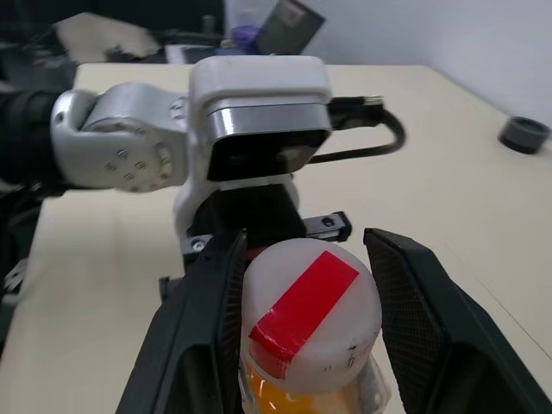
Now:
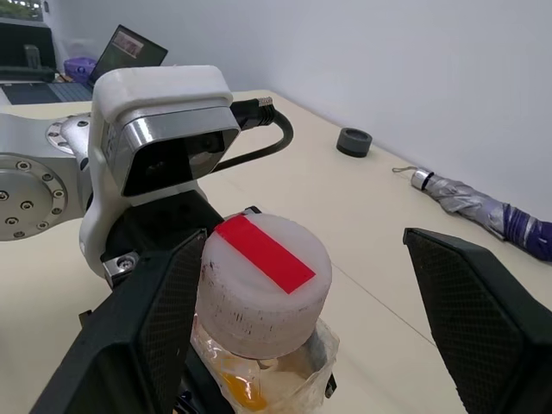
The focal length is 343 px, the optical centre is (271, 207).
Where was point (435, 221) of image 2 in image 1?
out of view
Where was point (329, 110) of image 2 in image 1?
[499, 94]
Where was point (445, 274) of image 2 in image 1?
on the gripper
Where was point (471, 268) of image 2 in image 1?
on the gripper
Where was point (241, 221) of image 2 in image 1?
moved
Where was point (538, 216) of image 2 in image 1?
out of view
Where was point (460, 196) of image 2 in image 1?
out of view
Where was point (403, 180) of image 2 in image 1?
out of view
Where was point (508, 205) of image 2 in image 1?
out of view
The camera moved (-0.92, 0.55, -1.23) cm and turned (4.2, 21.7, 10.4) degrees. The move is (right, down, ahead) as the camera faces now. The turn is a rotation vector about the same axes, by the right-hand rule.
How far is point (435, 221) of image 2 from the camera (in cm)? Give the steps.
In image 1: out of view, so can't triangulate
Depth by eye: about 51.7 cm
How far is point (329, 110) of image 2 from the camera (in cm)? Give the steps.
In image 1: (499, 94)
Lens distortion: small
Without the rotation = (499, 94) rotated by (-4.2, -21.7, -10.4) degrees = (324, 113)
Parallax in x = 324 - 329 = -5 px, too small to triangulate
Depth by eye: about 80.0 cm
